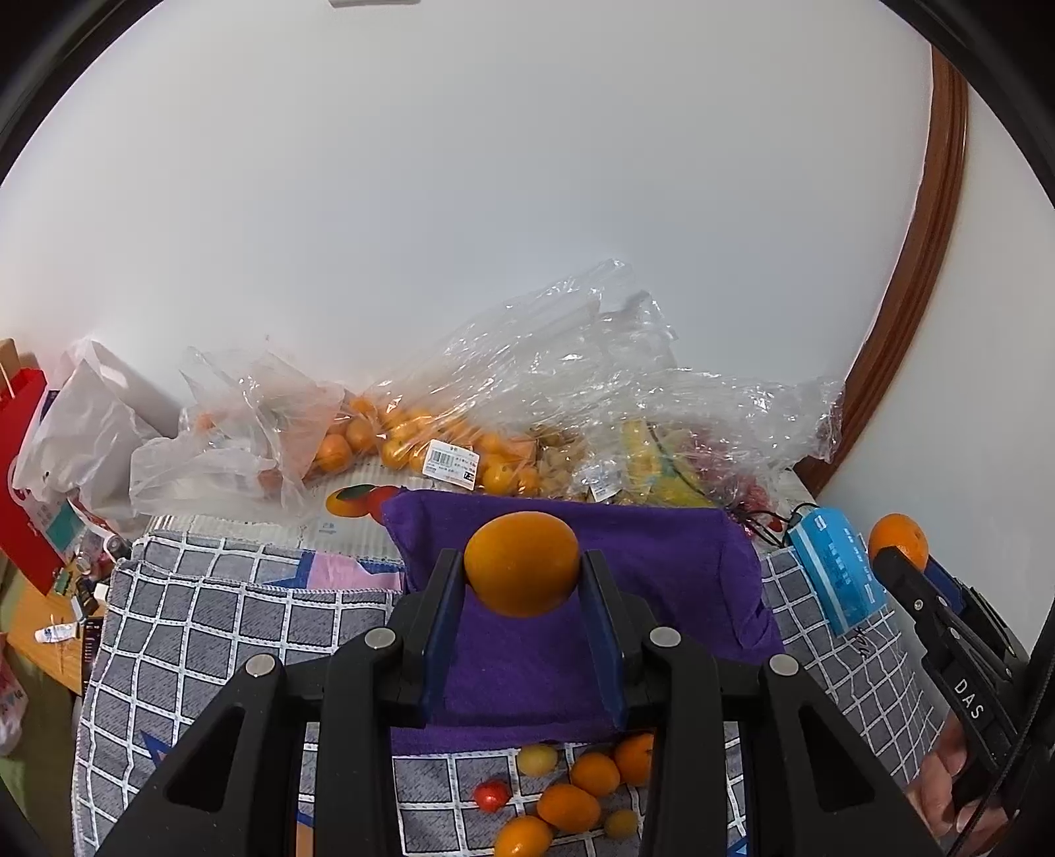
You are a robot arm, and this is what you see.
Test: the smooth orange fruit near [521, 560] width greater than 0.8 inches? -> Yes
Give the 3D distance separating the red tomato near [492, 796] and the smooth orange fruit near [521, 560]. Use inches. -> 8.0 inches
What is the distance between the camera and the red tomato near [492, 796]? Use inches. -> 7.4 inches
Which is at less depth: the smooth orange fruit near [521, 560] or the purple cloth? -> The smooth orange fruit
